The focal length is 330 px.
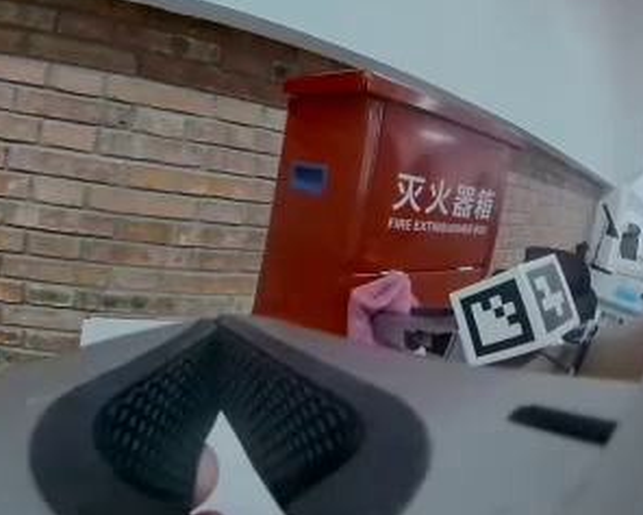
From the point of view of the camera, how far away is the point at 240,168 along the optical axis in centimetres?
71.6

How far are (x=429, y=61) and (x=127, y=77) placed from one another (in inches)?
29.03

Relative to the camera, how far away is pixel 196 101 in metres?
0.601

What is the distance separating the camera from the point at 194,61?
0.565m

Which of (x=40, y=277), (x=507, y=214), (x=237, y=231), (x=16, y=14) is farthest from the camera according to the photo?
(x=507, y=214)

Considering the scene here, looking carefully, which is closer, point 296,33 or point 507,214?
point 296,33

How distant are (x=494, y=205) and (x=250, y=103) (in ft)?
1.726

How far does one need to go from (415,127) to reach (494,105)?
825mm

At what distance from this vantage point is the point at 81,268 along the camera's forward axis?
1.924ft

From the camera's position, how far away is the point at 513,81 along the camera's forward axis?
103.6cm

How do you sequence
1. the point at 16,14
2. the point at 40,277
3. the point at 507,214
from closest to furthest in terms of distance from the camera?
1. the point at 16,14
2. the point at 40,277
3. the point at 507,214

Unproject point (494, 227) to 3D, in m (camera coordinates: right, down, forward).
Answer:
(0.280, -0.037, 0.544)

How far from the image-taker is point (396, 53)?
0.691m

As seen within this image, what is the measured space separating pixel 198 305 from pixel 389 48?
0.759m

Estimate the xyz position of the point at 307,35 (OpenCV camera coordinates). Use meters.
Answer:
(-0.004, -0.430, 0.559)

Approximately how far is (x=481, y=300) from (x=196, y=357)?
25.2 centimetres

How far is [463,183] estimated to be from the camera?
0.461 meters

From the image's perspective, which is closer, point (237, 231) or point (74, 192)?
point (74, 192)

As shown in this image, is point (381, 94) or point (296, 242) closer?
point (381, 94)

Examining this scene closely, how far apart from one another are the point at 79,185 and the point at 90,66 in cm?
25.1

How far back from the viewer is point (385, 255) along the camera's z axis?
1.364 feet

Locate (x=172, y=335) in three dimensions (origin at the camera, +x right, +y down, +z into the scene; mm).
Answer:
(-45, 27, 101)

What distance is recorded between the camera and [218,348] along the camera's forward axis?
0.113 meters
